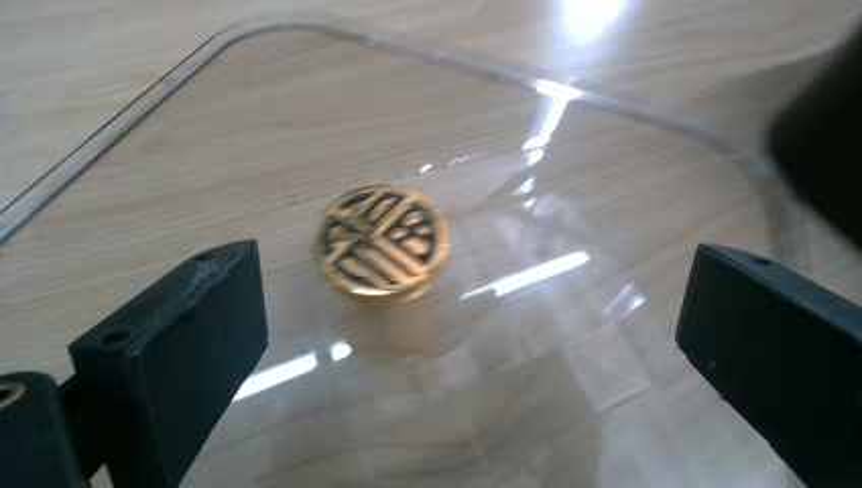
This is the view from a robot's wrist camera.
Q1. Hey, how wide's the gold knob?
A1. ~0.032m.

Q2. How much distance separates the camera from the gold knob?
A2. ~0.108m.

